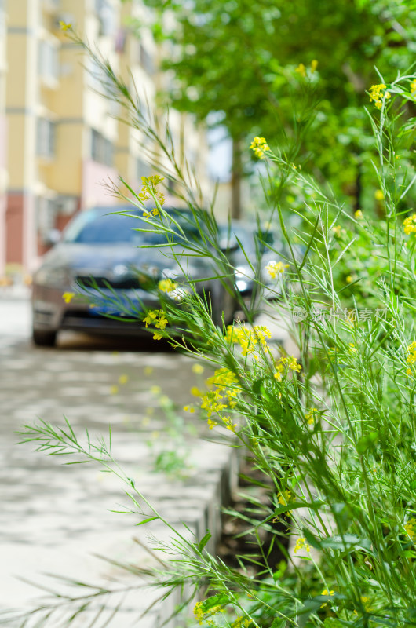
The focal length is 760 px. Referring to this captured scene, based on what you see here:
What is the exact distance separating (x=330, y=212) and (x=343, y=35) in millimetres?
6835

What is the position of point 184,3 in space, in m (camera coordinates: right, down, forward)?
(-0.37, -4.78, 11.65)

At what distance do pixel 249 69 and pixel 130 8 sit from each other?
2815 centimetres

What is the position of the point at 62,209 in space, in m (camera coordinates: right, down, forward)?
(-5.91, -4.25, 30.70)

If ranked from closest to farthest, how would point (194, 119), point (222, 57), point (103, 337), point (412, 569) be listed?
point (412, 569) → point (103, 337) → point (222, 57) → point (194, 119)

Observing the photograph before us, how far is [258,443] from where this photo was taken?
1.27 m

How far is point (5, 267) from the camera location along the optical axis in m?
26.6

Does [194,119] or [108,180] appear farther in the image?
[194,119]

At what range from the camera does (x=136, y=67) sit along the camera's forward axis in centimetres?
3656

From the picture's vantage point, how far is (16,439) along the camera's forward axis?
13.8 feet

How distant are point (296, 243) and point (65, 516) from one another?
1.72 meters

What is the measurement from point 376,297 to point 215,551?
1415 millimetres

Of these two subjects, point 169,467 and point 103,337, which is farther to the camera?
point 103,337

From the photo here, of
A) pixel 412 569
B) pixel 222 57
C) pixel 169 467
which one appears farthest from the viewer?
pixel 222 57

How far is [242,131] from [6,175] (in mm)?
16733

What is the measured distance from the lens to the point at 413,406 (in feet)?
4.13

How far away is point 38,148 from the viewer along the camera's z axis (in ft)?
93.6

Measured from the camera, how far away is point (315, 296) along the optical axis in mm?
1651

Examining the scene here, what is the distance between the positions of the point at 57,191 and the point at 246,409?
3023 cm

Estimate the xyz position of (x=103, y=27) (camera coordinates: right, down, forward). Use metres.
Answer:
(-4.29, -11.70, 30.95)

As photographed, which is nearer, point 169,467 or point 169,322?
point 169,322

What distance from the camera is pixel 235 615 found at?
212 centimetres

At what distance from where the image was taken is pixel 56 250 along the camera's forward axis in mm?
8406
